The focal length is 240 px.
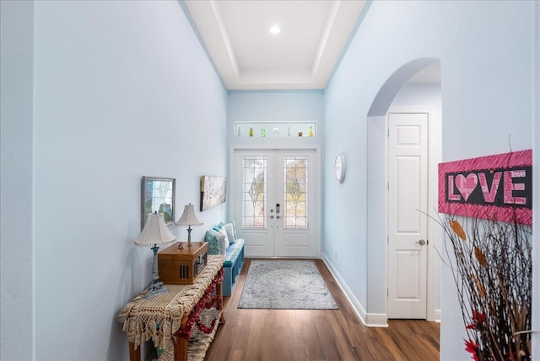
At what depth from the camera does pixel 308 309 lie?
2.97 m

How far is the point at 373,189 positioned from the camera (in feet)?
8.64

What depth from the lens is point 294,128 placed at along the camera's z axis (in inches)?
205

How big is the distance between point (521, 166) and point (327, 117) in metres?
3.95

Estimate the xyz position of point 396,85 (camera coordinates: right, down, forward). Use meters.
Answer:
(1.21, -0.90, 2.28)

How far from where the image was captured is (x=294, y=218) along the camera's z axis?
16.9ft

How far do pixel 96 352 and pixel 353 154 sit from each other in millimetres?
3020

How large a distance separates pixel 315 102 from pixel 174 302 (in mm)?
4594

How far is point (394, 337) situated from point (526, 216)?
2.10m

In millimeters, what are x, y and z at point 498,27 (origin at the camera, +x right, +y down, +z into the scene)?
(1061, -710, 1113)

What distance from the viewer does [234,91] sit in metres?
5.14

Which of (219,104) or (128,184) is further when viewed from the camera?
(219,104)

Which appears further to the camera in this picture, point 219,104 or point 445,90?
point 219,104

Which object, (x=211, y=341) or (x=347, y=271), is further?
(x=347, y=271)

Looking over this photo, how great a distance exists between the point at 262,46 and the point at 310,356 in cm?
425

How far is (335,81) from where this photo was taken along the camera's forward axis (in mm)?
4168

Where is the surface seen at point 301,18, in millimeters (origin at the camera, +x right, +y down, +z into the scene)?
(436, -2232, 3299)

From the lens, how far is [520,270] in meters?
0.91

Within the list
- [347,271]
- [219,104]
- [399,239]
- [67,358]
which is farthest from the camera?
[219,104]

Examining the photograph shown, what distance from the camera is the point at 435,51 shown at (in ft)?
5.13

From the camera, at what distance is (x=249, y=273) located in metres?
4.16

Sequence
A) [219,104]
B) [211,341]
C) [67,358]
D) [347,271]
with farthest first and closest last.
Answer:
1. [219,104]
2. [347,271]
3. [211,341]
4. [67,358]

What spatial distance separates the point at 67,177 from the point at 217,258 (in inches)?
68.4
